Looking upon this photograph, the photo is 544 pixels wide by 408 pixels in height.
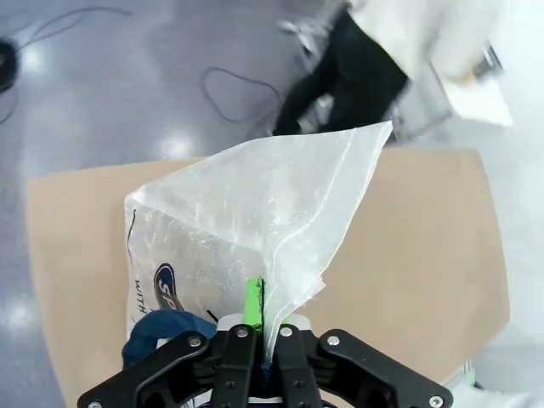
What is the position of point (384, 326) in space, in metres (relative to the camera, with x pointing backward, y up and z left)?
(-0.566, -0.241, -0.228)

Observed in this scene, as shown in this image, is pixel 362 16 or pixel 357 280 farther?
pixel 362 16

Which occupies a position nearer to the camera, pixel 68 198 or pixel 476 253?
pixel 68 198

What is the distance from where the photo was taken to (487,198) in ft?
2.68

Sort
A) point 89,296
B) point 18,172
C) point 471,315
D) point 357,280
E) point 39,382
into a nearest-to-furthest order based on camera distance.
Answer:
point 89,296 → point 357,280 → point 471,315 → point 39,382 → point 18,172

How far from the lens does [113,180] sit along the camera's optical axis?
1.460ft

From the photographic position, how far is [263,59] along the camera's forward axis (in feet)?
5.48

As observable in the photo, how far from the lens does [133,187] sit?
453 mm

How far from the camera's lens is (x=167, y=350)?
3.60 inches

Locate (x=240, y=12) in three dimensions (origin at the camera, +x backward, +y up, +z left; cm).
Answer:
(-170.8, 126.2, 20.0)

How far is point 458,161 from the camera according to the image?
784 mm

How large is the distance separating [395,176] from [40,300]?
0.73 metres

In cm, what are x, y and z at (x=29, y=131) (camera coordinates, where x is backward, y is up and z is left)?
(-113.2, 37.2, 117.7)

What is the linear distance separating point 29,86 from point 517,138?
251.0 cm

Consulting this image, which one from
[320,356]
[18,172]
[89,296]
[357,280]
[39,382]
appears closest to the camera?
[320,356]

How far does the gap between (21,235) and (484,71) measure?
2.15 metres

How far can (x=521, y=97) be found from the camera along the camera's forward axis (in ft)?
3.56

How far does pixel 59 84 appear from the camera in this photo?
122.6 cm

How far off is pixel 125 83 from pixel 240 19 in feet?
2.79

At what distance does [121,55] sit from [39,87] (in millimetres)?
483

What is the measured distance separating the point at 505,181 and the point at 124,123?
76.24 inches

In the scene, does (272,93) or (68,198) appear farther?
(272,93)

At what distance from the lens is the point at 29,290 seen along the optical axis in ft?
3.29
